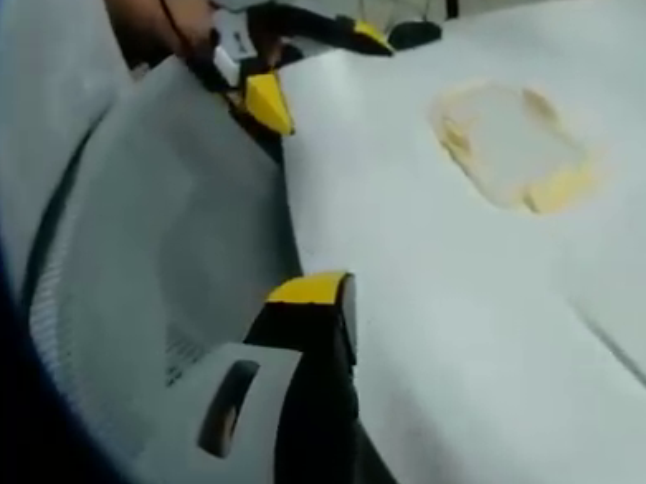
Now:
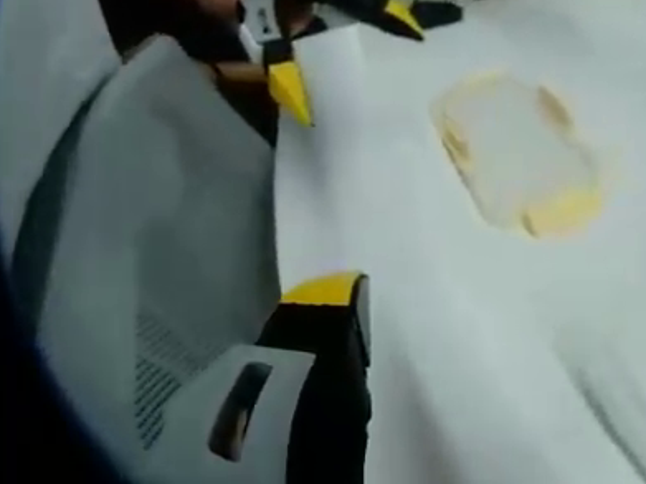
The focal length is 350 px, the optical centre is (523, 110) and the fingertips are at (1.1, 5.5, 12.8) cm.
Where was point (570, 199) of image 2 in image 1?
[565, 181]
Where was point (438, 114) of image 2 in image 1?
[437, 117]
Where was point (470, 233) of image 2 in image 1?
[477, 215]
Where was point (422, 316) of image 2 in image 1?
[438, 288]
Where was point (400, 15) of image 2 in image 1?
[374, 35]
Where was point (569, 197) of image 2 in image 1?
[564, 179]
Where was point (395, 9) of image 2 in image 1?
[368, 29]
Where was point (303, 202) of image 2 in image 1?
[313, 200]
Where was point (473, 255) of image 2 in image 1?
[482, 233]
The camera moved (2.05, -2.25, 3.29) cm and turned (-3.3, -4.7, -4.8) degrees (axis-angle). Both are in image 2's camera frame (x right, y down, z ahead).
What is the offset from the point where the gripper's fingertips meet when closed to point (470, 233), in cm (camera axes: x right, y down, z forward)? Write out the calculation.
Same point in image 1: (477, 215)
Lens distortion: small
Corrected for the turn = (477, 215) rotated by (3.3, 4.7, 4.8) degrees = (499, 190)
Parallax in y = 190 − 233 = -43 px
Pixels from centre = 190 − 110 = 80 px
Depth = (focal length × move down − pixels from centre × move ahead) / parallax = (350 × (-2.25) − 80 × 3.29) / (-43) = (-787.5 − 263.2) / (-43) = -1050.7 / (-43) = 24.4 cm
Right of the camera ≈ -3.9 cm
Down from the camera ≈ 9.0 cm
Offset = (right, down, depth) − fingertips = (-3.9, 9.0, 24.4) − (1.1, 5.5, 12.8) = (-5.0, 3.5, 11.6) cm
Between the fingers? no
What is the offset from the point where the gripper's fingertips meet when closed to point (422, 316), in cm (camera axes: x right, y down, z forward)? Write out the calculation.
Same point in image 1: (438, 288)
Lens distortion: too large to triangulate
Estimated depth ≈ 18.4 cm
Right of the camera ≈ -6.3 cm
Down from the camera ≈ 12.8 cm
Offset = (right, down, depth) − fingertips = (-6.3, 12.8, 18.4) − (1.1, 5.5, 12.8) = (-7.4, 7.3, 5.6) cm
Between the fingers? no
